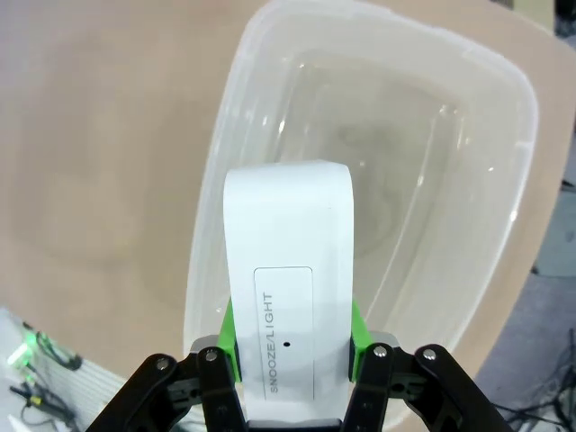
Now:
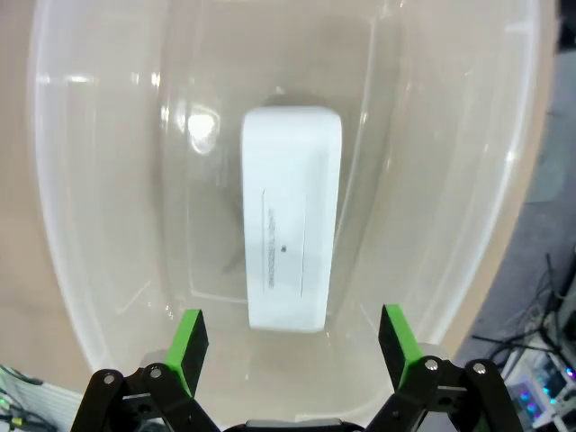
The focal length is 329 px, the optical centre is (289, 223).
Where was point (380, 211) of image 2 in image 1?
[419, 262]
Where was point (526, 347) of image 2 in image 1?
[540, 419]
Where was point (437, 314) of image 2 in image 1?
[449, 335]
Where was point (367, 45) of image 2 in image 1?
[426, 140]
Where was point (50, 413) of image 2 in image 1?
[74, 400]
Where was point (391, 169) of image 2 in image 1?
[431, 232]
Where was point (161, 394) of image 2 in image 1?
on the gripper
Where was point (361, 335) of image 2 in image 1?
hidden
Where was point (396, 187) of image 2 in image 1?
[433, 246]
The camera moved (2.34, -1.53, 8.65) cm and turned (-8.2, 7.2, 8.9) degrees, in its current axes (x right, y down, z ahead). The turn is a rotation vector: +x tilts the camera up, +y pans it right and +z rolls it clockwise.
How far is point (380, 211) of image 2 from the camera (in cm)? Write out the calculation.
Match in image 1: (419, 262)
Lens distortion: too large to triangulate
Depth ≈ 24.2 cm
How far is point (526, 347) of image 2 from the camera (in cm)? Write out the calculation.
Match in image 1: (540, 419)
Lens distortion: too large to triangulate
Depth ≈ 161.6 cm
